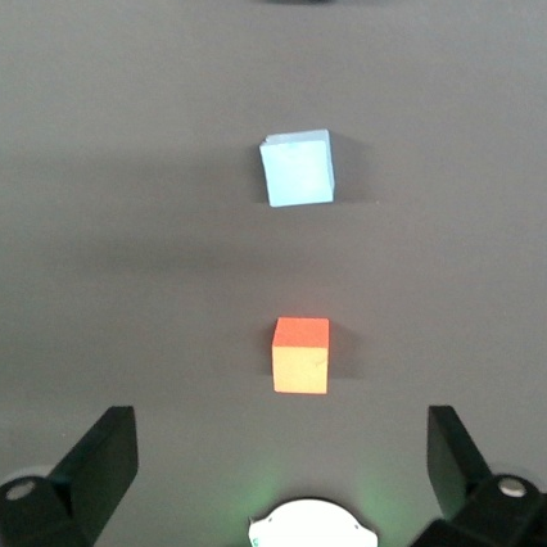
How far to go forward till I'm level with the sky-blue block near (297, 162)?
32.0 cm.
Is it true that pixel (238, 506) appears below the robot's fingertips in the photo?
Yes.
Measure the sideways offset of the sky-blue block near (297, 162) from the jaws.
Right: 0.6 cm.
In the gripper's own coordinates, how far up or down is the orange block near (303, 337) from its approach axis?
Down: 8.8 cm.
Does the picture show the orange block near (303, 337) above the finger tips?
Yes.
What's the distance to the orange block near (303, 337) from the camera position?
56.9 cm.
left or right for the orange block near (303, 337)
Right.
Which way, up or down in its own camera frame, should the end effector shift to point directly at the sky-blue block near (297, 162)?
Up.
